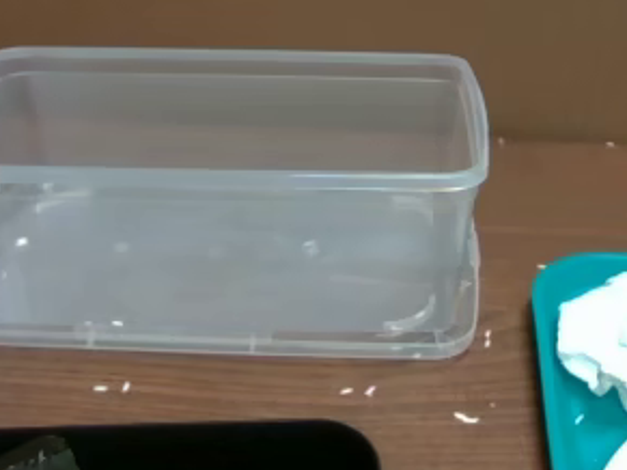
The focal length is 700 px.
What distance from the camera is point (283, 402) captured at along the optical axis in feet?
1.147

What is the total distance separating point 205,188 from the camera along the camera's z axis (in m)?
0.323

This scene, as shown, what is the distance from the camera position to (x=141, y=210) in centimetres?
34.1

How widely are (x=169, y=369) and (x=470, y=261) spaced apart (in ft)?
0.606

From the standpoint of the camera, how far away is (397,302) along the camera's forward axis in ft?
1.170

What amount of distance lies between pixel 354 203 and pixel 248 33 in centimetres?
34.2

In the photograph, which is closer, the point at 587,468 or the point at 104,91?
the point at 587,468

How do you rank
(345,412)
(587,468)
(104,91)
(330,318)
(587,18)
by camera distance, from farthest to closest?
(587,18) → (104,91) → (330,318) → (345,412) → (587,468)

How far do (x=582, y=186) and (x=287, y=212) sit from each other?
11.60 inches

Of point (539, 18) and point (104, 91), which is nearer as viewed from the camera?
point (104, 91)

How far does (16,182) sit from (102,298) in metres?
0.082

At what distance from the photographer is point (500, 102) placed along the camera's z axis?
59.3 centimetres

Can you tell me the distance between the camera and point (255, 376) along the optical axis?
36.8cm

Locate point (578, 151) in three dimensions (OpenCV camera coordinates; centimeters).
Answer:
(22.7, -7.1, 57.5)

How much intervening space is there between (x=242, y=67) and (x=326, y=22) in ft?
0.467

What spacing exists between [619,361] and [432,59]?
0.784ft

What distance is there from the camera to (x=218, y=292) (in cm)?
37.5

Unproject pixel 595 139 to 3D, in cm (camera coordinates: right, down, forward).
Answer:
(25.0, -8.5, 59.0)

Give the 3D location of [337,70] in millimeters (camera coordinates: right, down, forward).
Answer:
(17, -111, 473)

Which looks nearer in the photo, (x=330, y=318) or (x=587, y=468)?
(x=587, y=468)

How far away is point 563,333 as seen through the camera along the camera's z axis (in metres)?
0.345

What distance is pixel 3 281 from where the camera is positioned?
391 millimetres

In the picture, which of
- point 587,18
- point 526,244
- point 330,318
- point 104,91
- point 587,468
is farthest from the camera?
point 587,18
